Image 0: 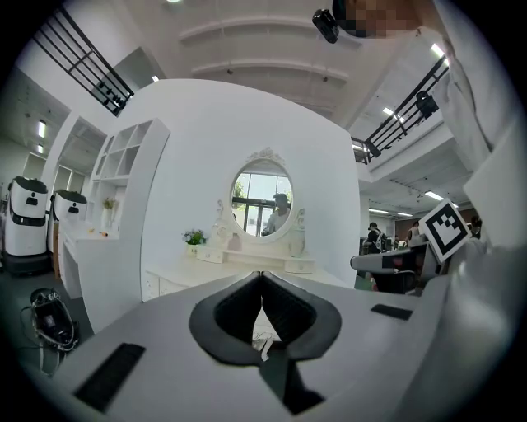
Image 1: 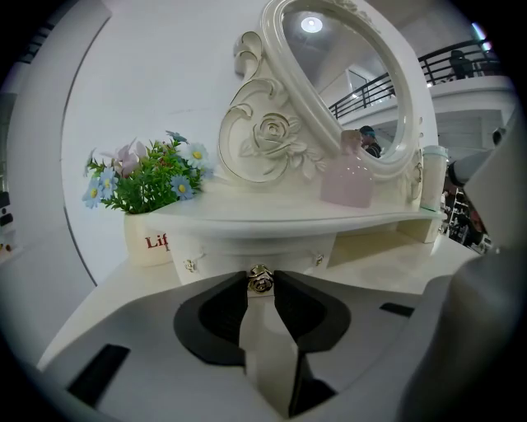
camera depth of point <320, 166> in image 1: 20.6 cm
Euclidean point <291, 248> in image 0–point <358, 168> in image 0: 302.4 cm
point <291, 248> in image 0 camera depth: 72.2 cm
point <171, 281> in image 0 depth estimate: 39.9 cm
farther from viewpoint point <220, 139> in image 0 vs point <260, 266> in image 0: Point <220, 139> in image 0
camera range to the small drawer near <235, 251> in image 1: 10.8 cm
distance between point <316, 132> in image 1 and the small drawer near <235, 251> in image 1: 22.1 cm
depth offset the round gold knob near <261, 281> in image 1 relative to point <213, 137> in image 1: -9.5 cm
